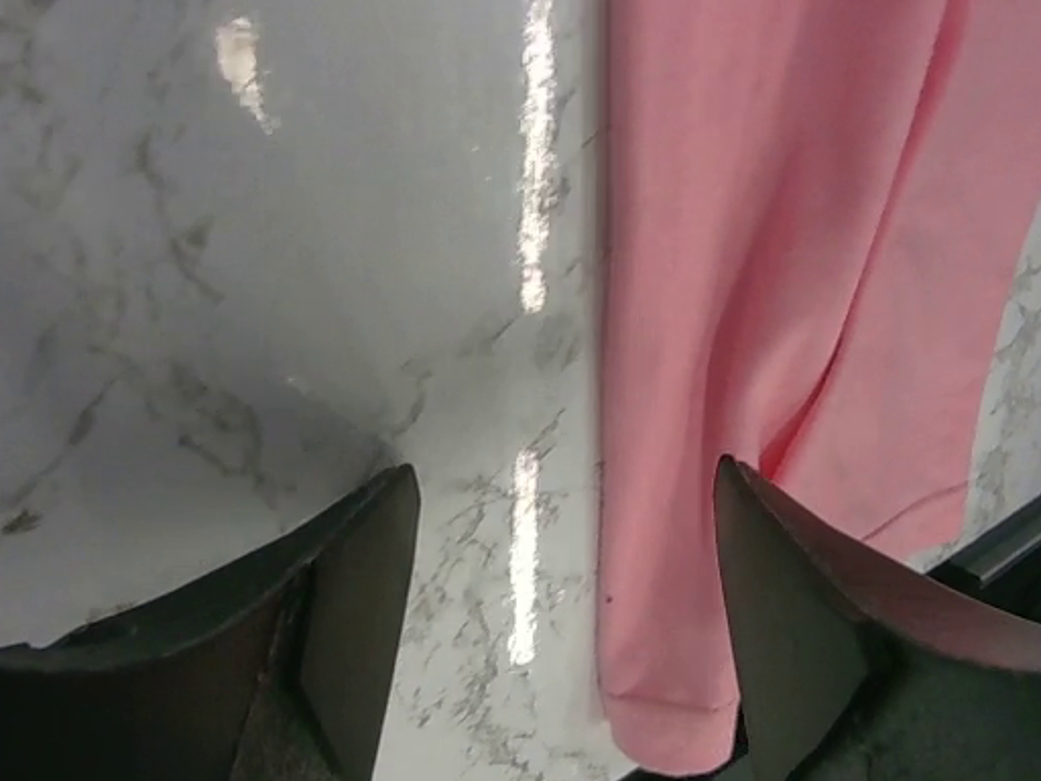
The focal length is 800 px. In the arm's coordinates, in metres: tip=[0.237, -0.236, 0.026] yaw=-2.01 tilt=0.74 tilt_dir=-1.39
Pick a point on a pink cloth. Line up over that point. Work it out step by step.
Pink cloth: at (848, 66)
Spot straight below the gripper: (502, 439)
Error right in the picture ≈ 0.076 m
Error up in the picture ≈ 0.068 m
Picture right, in the arm's axes = (cos(yaw), sin(yaw)) = (cos(-2.01), sin(-2.01)) = (-0.425, -0.905)
Picture up, in the arm's axes = (-sin(yaw), cos(yaw)) = (0.905, -0.425)
Move = error right * picture right + error up * picture up = 0.076 * (-0.425, -0.905) + 0.068 * (0.905, -0.425) = (0.029, -0.098) m
Target = tip + move = (0.237, -0.236) + (0.029, -0.098) = (0.266, -0.334) m
Length of the move = sqrt(0.029^2 + (-0.098)^2) = 0.102 m
Lined up before moving (within 0.02 m)? 0.102 >= 0.02, so no
